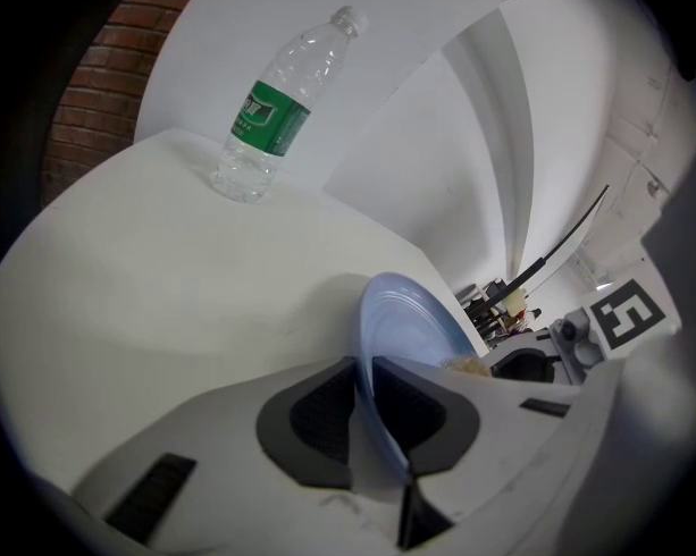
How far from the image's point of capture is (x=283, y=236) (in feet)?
0.664

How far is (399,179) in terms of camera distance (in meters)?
0.537

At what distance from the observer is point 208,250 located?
0.396 feet

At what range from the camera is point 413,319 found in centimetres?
22.1

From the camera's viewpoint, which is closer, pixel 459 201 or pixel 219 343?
pixel 219 343

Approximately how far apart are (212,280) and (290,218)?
159 millimetres

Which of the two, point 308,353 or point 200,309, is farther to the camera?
point 308,353

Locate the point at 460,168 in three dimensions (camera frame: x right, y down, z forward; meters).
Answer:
(0.467, -0.457, 0.562)

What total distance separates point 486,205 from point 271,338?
1153 mm

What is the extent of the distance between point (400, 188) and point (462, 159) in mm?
317

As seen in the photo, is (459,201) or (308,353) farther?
(459,201)

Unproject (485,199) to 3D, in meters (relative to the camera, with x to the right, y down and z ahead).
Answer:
(0.744, -0.428, 0.729)

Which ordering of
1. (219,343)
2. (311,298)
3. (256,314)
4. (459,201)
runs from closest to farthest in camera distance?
1. (219,343)
2. (256,314)
3. (311,298)
4. (459,201)

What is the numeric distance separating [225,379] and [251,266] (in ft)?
0.320

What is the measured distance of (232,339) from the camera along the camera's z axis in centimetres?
9.5

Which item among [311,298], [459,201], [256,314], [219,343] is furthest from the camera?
[459,201]

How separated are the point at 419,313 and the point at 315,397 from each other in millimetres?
205

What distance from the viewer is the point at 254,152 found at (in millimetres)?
143

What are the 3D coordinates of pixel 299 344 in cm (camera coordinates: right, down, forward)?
(-3.8, 5.2, 12.6)

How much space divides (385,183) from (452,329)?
50.3 cm

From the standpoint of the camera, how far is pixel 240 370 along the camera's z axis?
0.087 meters

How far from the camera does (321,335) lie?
0.477 feet

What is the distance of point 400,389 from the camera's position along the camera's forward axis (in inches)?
3.04
